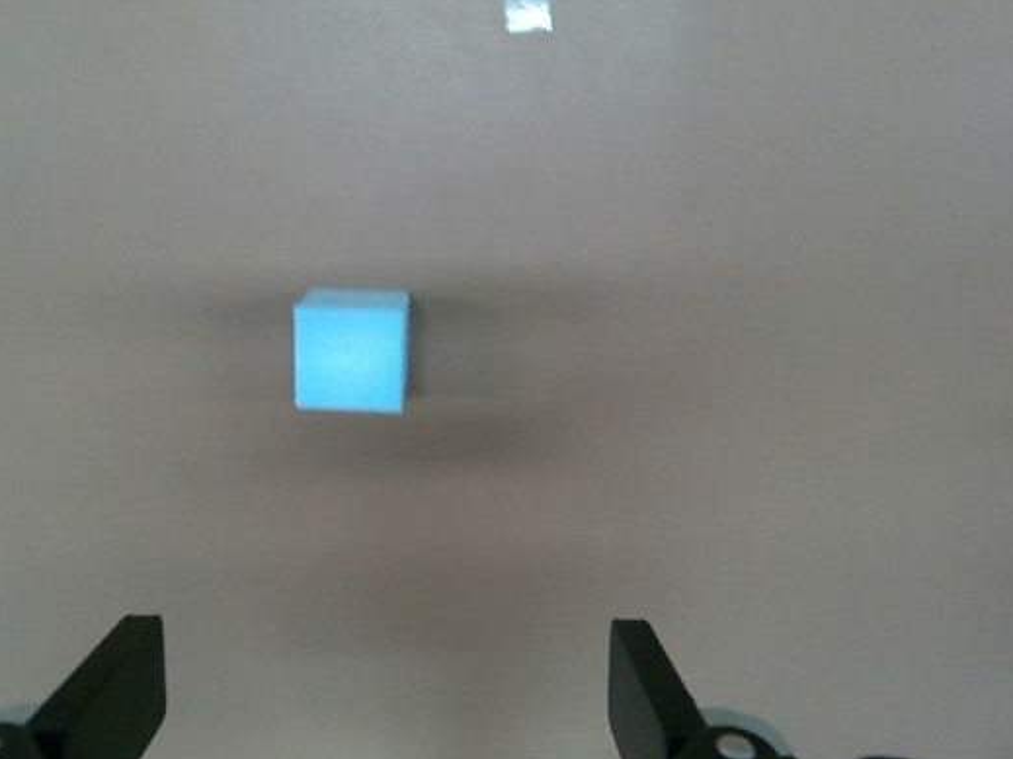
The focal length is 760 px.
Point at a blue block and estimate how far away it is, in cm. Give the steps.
Position in the image: (350, 350)
Opposite edges: (294, 349), (409, 353)
Apparent size = √((409 - 294)² + (353 - 349)²) = 115 px
Real size ≈ 6.4 cm
Depth = focal length · real size / apparent size = 760 · 6.4 / 115 = 42.3 cm
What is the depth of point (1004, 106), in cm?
43.2
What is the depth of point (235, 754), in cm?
56.2
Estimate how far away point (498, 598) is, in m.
0.52
